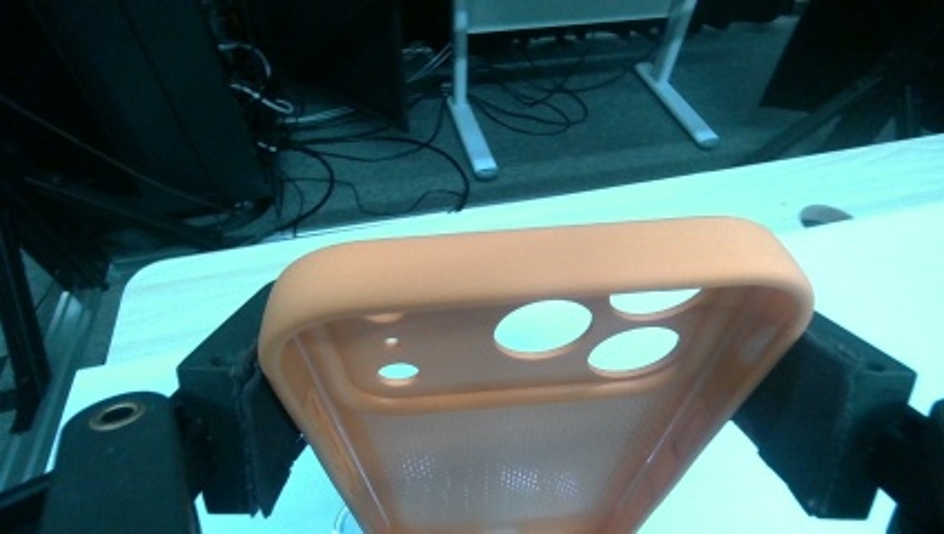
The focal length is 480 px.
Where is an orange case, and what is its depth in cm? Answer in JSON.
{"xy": [522, 439], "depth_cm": 9.4}
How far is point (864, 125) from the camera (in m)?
1.293
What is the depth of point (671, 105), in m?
1.623
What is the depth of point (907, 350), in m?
0.294
